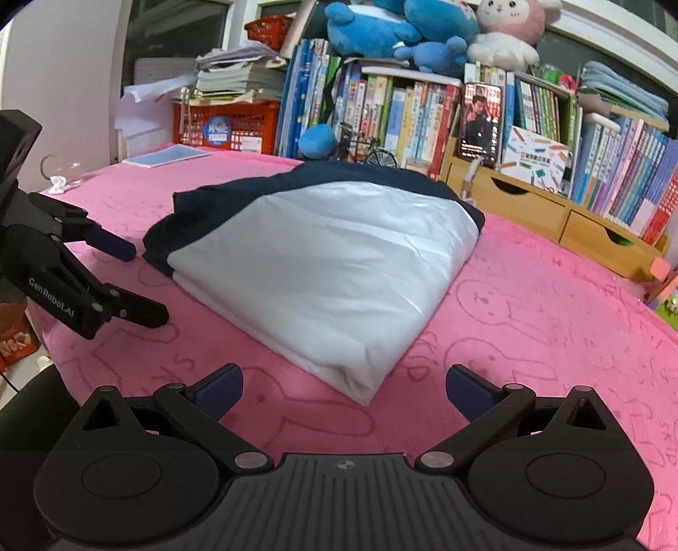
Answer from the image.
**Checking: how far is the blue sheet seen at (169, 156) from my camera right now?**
roughly 62.5 centimeters

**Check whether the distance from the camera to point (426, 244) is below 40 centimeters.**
yes

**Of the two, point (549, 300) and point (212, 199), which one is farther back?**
point (549, 300)

